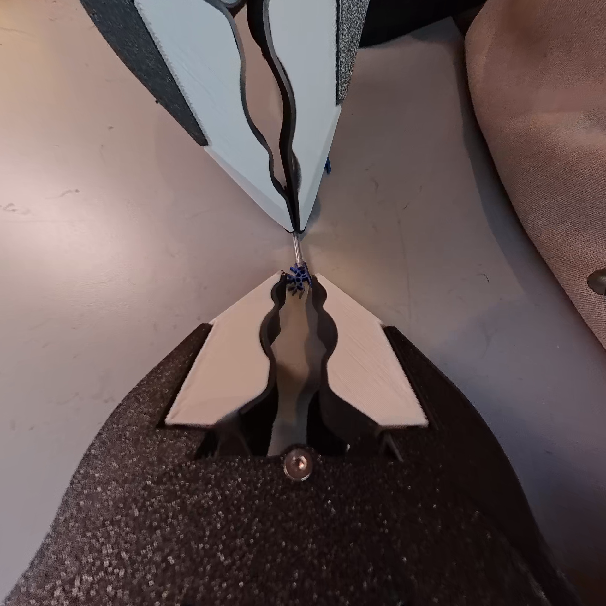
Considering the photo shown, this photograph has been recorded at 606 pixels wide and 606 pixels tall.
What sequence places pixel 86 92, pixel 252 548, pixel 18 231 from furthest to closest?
pixel 86 92, pixel 18 231, pixel 252 548

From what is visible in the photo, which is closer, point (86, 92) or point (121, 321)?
point (121, 321)

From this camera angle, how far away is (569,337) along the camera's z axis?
0.151 m

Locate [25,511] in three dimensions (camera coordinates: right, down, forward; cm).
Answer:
(-13.8, 10.4, 12.6)

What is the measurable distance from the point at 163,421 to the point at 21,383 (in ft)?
0.472

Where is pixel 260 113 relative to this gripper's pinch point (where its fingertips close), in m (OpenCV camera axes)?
(-0.031, -0.126, 0.036)

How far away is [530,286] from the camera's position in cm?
15.9

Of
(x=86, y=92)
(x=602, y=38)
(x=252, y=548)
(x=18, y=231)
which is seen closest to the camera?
(x=252, y=548)

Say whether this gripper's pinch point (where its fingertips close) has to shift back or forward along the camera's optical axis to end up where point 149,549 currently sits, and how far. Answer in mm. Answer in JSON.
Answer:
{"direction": "back", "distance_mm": 111}

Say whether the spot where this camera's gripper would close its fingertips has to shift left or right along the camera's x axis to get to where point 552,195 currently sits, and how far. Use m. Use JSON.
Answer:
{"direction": "right", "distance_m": 0.136}

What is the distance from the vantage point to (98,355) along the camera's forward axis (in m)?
0.145

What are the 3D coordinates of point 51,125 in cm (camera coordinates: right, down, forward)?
(-18.0, -12.7, 18.2)

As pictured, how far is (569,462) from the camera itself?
135mm

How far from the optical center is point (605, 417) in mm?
141

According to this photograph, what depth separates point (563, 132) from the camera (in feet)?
0.422

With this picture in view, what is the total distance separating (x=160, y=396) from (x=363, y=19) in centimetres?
14.3

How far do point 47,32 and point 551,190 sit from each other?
1.241 feet

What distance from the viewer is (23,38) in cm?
20.0

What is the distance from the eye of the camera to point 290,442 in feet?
0.447

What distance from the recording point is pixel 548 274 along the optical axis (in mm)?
161

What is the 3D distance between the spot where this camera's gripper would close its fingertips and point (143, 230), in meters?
0.109

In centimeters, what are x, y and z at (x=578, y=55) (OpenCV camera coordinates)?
(13.4, -12.1, 12.4)

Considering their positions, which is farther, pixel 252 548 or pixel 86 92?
pixel 86 92

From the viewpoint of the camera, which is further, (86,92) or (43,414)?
(86,92)

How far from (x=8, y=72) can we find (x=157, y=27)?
227 millimetres

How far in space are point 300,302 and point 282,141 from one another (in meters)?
0.084

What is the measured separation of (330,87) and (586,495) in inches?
9.16
